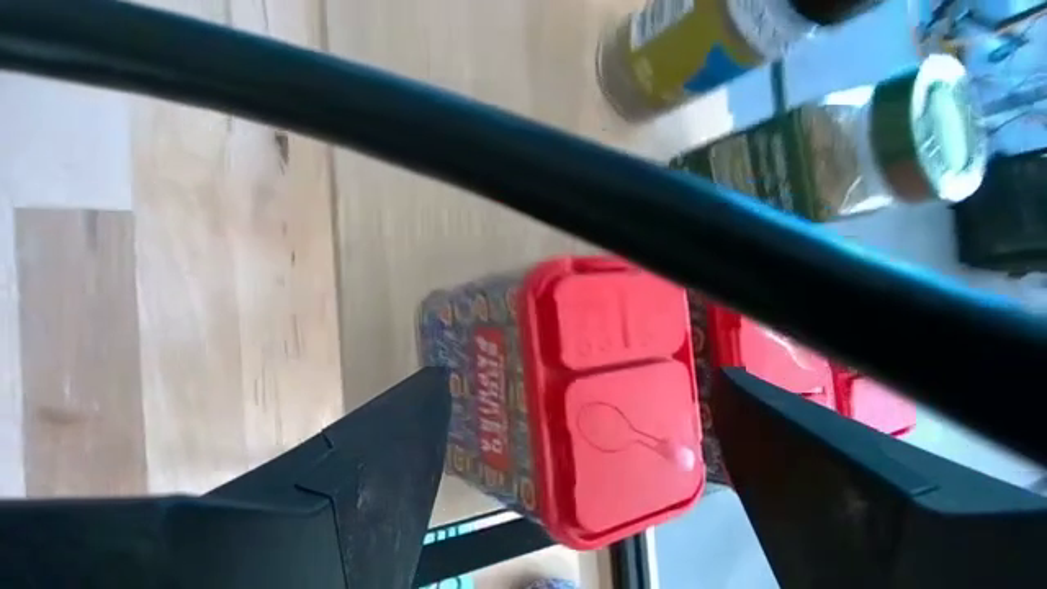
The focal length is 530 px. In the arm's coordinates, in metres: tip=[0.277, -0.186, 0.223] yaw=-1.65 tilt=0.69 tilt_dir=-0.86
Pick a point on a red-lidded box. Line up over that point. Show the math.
Red-lidded box: pixel (614, 393)
Going straight down, the gripper lands at: (568, 385)
Gap right in the picture ≈ 0.012 m
Gap up in the picture ≈ -0.002 m
Picture right, in the arm's axes = (cos(yaw), sin(yaw)) = (cos(-1.65), sin(-1.65)) = (-0.079, -0.997)
Picture up, in the arm's axes = (-sin(yaw), cos(yaw)) = (0.997, -0.079)
Move = gap right × picture right + gap up × picture up = 0.012 × (-0.079, -0.997) + (-0.002) × (0.997, -0.079) = (-0.003, -0.012) m
New position = tip + move = (0.277, -0.186) + (-0.003, -0.012) = (0.274, -0.198) m
Distance to move = √((-0.003)² + (-0.012)²) = 0.012 m
Lined up already (within 0.02 m)? 0.012 < 0.02, so yes
